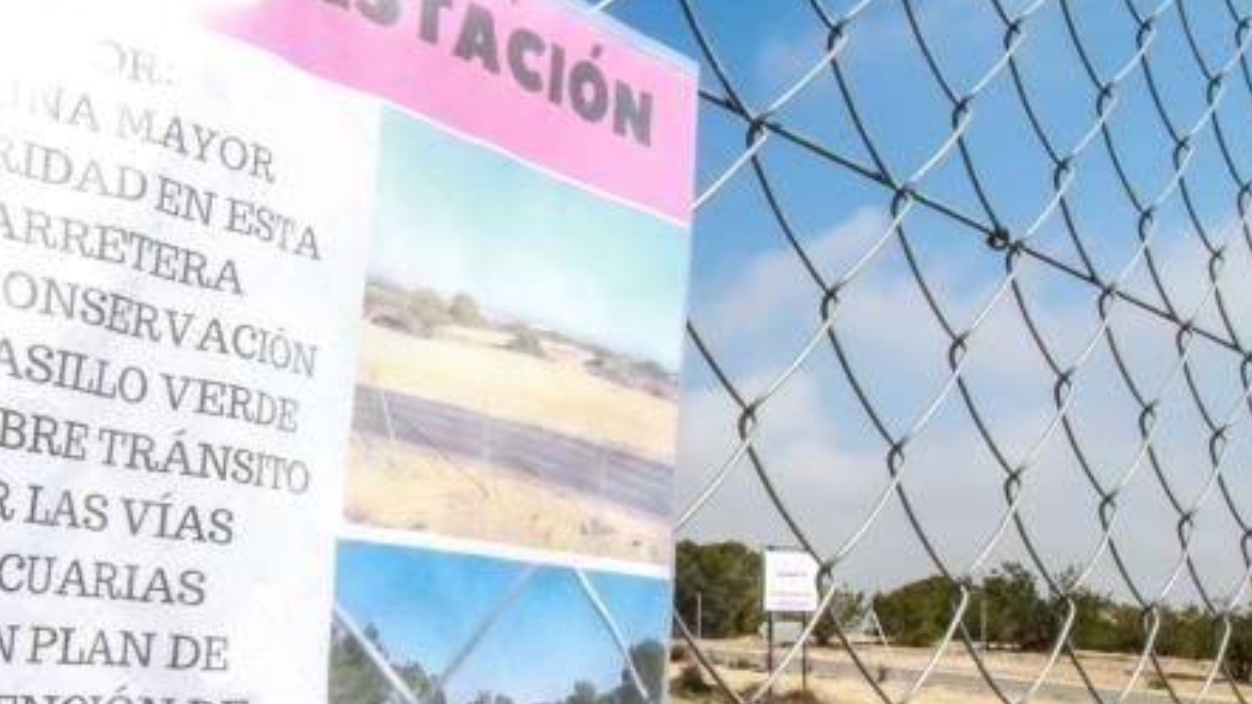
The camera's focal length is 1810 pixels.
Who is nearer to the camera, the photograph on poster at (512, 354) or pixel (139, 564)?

pixel (139, 564)

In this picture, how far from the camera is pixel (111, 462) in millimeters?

353 mm

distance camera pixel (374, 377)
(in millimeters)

398 mm

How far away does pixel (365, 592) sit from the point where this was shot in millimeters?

396 mm

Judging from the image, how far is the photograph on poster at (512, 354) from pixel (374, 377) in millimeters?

49 mm

